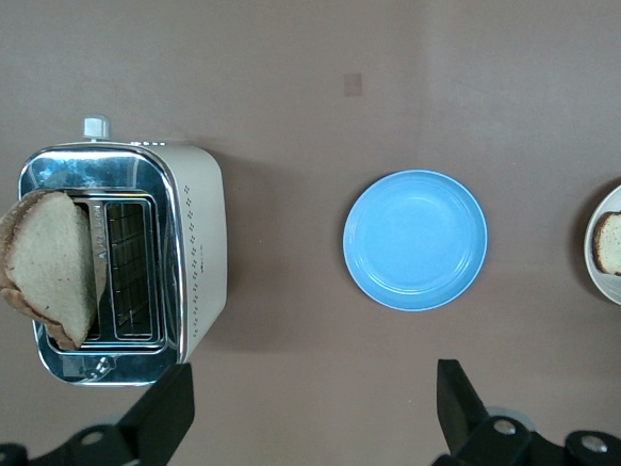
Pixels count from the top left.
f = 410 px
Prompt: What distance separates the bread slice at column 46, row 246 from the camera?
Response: 35.9 cm.

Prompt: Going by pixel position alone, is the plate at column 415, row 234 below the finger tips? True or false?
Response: False.

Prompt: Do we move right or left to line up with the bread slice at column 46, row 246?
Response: Left.

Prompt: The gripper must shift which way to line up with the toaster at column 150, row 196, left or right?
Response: Left.

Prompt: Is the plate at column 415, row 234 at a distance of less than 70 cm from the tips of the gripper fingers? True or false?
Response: True.

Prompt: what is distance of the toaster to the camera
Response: 39.1 cm.

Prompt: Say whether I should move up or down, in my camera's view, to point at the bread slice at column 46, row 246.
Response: Up.

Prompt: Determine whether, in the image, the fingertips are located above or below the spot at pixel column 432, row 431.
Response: Above.

